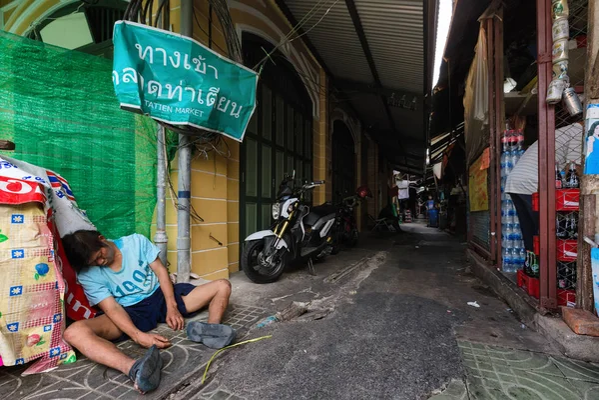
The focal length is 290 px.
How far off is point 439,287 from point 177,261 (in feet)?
9.78

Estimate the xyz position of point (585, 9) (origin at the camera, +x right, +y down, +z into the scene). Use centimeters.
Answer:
(282, -188, 285)

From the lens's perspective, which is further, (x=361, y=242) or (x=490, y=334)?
(x=361, y=242)

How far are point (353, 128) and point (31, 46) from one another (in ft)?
27.9

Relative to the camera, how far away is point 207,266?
10.6 ft

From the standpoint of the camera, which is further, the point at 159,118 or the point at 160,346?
the point at 159,118

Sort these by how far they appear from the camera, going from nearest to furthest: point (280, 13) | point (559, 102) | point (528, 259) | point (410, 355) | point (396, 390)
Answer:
1. point (396, 390)
2. point (410, 355)
3. point (559, 102)
4. point (528, 259)
5. point (280, 13)

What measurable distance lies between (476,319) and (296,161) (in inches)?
159

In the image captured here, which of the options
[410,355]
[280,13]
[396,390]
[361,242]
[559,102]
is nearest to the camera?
[396,390]

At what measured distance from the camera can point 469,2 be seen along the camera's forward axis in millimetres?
3926

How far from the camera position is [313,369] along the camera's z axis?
1.68 m

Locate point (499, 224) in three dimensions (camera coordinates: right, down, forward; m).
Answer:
(2.37, 0.29, 3.41)

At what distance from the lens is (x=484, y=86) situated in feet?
12.4

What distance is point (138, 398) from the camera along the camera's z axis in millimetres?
1411

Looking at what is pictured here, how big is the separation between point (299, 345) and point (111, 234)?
6.25 feet

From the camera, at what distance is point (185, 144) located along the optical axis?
2.86 metres

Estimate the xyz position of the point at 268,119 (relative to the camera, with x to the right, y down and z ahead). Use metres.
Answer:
(-0.52, -1.32, 4.73)

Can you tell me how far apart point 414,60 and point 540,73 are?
130 inches

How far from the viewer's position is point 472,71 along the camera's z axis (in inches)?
177

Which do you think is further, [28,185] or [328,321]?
[328,321]

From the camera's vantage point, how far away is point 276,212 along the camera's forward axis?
376cm

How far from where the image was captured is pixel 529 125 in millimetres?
4863

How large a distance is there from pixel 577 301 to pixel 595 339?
0.30 m
